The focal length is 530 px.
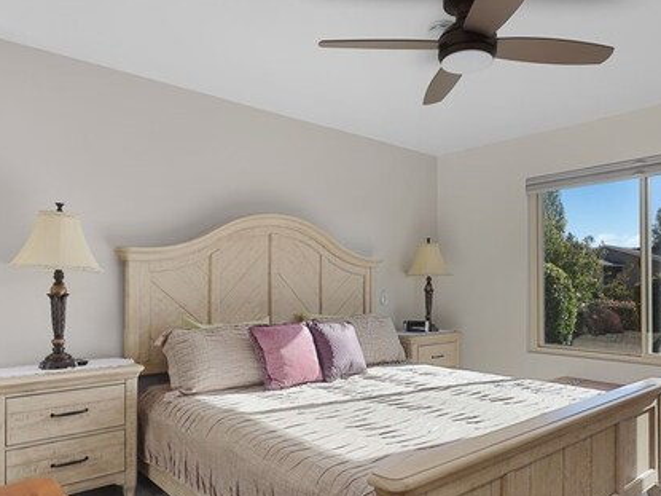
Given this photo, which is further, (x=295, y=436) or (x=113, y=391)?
(x=113, y=391)

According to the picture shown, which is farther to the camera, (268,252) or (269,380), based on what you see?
(268,252)

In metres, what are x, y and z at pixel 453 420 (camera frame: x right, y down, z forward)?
(0.55, 0.77, 2.33)

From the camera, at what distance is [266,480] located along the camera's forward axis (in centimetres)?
195

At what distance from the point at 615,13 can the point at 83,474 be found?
3.51 meters

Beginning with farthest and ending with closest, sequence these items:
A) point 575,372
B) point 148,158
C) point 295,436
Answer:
1. point 575,372
2. point 148,158
3. point 295,436

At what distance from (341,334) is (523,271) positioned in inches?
79.4

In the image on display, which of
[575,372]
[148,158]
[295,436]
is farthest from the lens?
[575,372]

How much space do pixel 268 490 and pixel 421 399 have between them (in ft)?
3.47

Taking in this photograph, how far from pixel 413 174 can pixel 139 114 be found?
2.64m

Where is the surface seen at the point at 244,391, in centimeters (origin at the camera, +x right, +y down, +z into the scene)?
(-48, 80, 294)

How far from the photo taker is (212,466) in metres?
2.29

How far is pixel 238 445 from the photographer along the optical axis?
217 centimetres

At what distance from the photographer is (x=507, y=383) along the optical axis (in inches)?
122

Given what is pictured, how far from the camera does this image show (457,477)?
5.24 ft

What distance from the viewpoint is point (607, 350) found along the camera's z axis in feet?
13.4

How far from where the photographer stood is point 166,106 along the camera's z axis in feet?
11.7

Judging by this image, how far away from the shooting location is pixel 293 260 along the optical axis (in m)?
4.00

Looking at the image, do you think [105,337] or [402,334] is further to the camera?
[402,334]

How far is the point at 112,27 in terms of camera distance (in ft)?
9.26

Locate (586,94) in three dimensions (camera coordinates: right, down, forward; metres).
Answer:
(1.78, -1.06, 3.60)

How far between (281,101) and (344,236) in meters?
1.29

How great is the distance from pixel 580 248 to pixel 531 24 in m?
2.32
